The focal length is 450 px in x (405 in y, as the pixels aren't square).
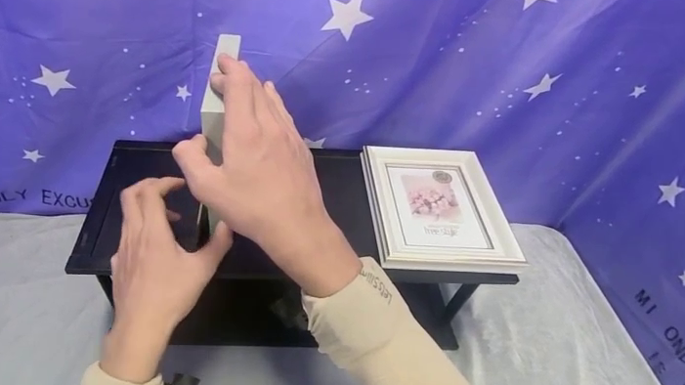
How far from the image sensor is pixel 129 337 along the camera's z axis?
0.358 meters

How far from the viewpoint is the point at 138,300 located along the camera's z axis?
36.5cm

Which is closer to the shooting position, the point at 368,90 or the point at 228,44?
the point at 228,44

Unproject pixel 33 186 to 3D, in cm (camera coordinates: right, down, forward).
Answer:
(-46.5, -1.1, 63.2)

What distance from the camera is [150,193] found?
38.9 centimetres

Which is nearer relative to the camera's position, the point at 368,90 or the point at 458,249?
the point at 458,249

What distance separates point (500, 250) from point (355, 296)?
9.58 inches

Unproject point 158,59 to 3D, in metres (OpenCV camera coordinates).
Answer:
(-0.218, -0.176, 0.525)

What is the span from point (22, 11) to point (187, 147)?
0.966 feet

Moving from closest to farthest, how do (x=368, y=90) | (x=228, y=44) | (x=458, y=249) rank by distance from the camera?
(x=228, y=44) < (x=458, y=249) < (x=368, y=90)

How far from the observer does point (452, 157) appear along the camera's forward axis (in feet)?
2.037

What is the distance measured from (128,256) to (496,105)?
0.482 meters

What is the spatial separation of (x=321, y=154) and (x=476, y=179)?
205mm

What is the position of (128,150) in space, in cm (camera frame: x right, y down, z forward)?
(-27.4, -6.1, 55.7)

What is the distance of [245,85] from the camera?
333 millimetres

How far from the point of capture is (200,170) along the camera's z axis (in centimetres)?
32.5

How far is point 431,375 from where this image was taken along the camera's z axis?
355 mm

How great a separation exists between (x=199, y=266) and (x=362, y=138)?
340mm

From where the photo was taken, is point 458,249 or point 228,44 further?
point 458,249

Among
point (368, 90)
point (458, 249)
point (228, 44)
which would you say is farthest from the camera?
point (368, 90)

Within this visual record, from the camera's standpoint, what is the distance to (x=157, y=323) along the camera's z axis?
36.1 centimetres

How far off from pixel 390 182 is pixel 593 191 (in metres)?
0.402

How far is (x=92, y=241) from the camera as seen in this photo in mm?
446
